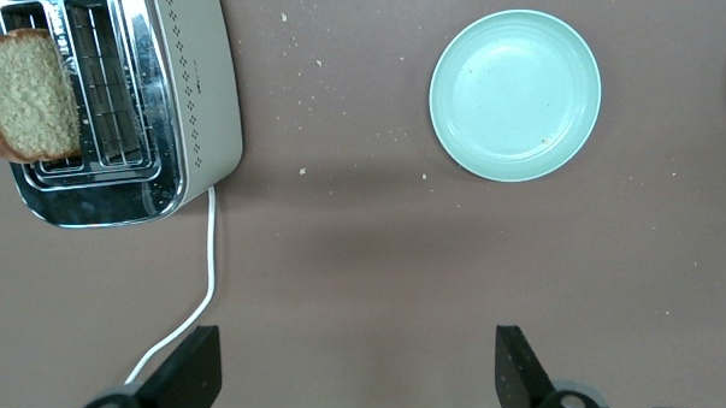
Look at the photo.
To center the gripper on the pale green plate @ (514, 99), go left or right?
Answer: right
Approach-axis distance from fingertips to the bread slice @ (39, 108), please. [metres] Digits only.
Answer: 0.219
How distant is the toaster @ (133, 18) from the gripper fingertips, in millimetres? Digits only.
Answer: 333
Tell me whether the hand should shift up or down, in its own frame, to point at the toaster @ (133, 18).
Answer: up
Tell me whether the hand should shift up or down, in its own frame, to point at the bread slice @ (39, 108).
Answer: up
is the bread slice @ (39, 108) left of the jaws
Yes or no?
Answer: yes
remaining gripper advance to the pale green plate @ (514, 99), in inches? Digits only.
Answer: 15.9
